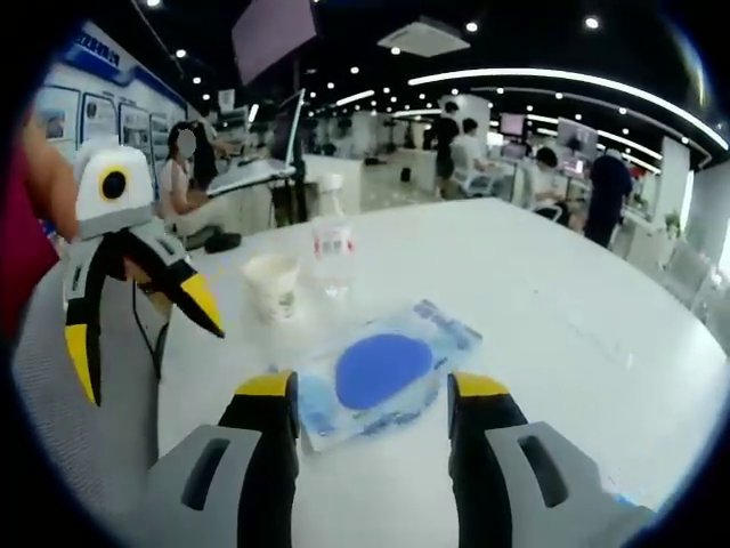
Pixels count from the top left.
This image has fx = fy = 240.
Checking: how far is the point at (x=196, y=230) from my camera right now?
126.4 cm

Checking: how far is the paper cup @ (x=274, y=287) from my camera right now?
26.5 cm

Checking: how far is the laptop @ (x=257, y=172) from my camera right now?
64.2 cm

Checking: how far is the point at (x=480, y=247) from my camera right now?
52.4 cm

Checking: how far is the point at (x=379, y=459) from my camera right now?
15.9 cm

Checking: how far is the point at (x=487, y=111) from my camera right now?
422.3 cm

